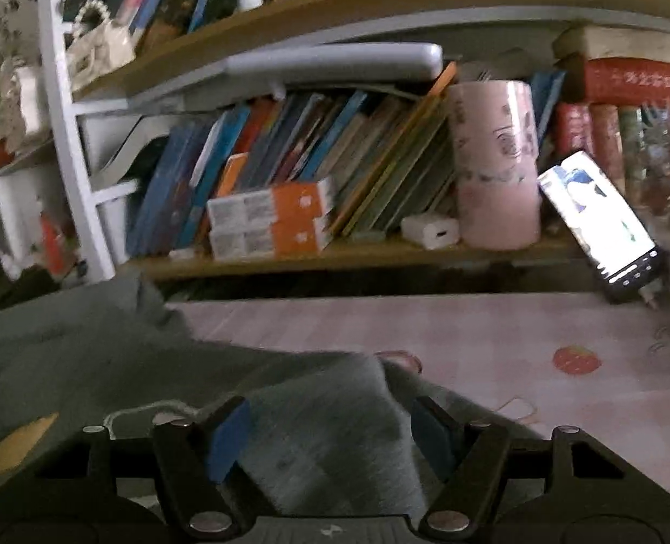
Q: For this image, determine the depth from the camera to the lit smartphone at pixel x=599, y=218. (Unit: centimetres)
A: 33.4
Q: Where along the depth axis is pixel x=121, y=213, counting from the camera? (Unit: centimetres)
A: 58.9
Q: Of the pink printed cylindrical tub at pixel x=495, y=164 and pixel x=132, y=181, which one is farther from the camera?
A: pixel x=132, y=181
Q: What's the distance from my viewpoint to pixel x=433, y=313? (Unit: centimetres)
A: 35.3
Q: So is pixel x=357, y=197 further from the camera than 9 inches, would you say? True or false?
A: true
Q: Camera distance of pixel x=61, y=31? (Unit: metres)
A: 0.420
